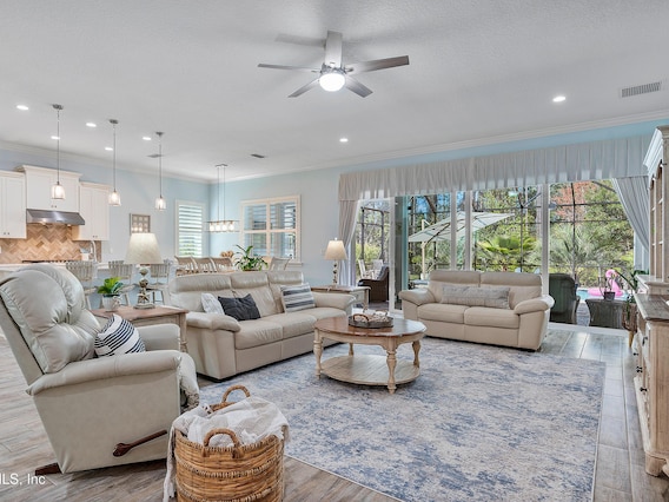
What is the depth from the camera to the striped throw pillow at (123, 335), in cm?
241.2
